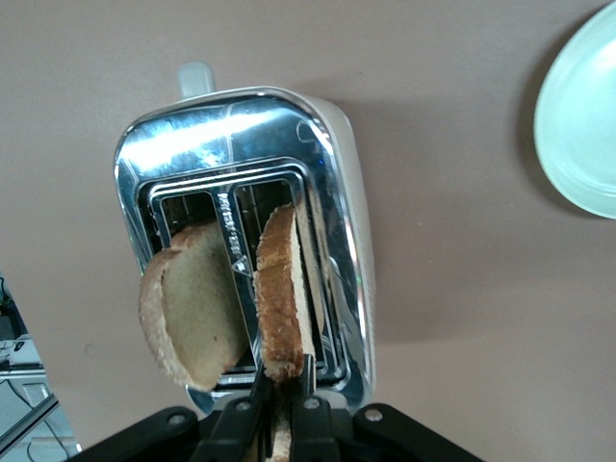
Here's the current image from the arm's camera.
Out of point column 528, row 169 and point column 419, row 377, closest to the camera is point column 528, row 169.
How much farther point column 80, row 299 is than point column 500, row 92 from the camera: 6 inches.
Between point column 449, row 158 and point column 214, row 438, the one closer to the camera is point column 214, row 438.
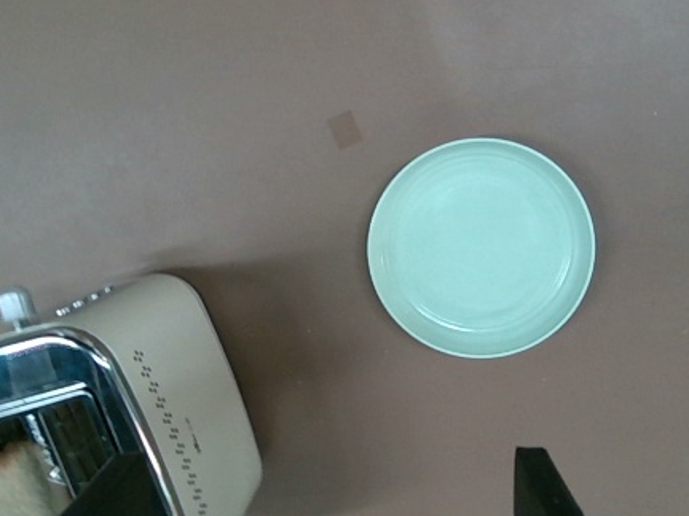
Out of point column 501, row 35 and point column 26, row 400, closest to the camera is point column 26, row 400.
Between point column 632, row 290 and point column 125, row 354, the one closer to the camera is point column 125, row 354.
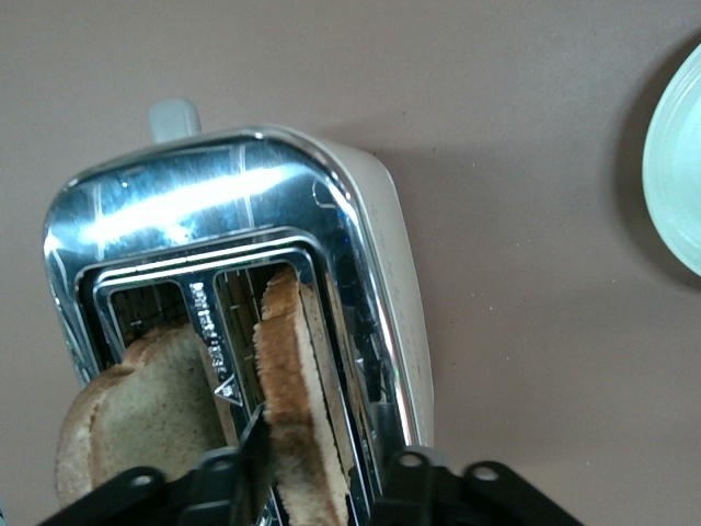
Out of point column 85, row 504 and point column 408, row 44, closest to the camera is point column 85, row 504.
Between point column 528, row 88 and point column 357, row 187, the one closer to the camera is point column 357, row 187.
